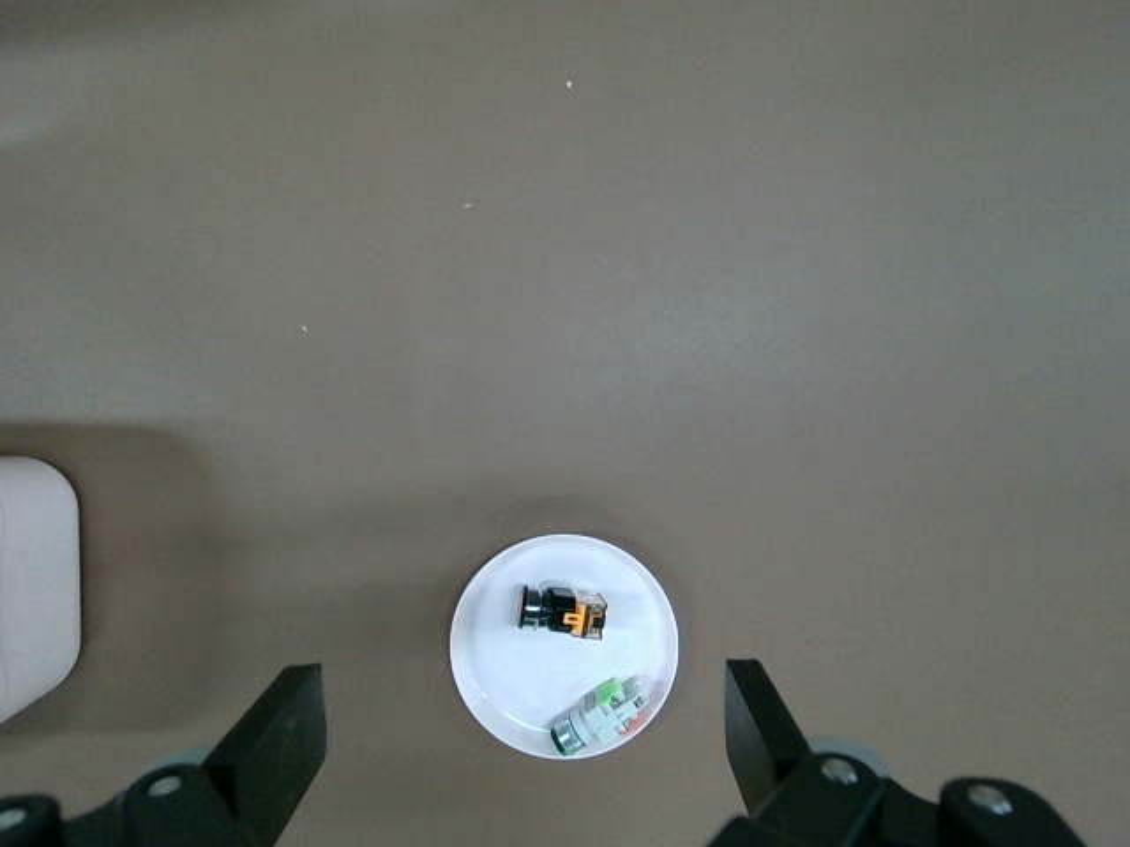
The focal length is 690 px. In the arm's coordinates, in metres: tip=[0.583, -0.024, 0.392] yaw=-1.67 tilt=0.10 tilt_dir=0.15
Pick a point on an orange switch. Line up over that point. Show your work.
Orange switch: pixel (565, 613)
Where the gripper would land: (564, 491)
Error right in the image ≈ 0.001 m
Error up in the image ≈ -0.089 m
Image right, in the arm's axes = (cos(yaw), sin(yaw)) = (cos(-1.67), sin(-1.67)) = (-0.099, -0.995)
Image up, in the arm's axes = (-sin(yaw), cos(yaw)) = (0.995, -0.099)
Move = error right × image right + error up × image up = 0.001 × (-0.099, -0.995) + (-0.089) × (0.995, -0.099) = (-0.089, 0.008) m
Target = tip + move = (0.583, -0.024) + (-0.089, 0.008) = (0.494, -0.016) m
Distance to move = √((-0.089)² + 0.008²) = 0.089 m
Lined up already (within 0.02 m)? 0.089 ≥ 0.02, so no
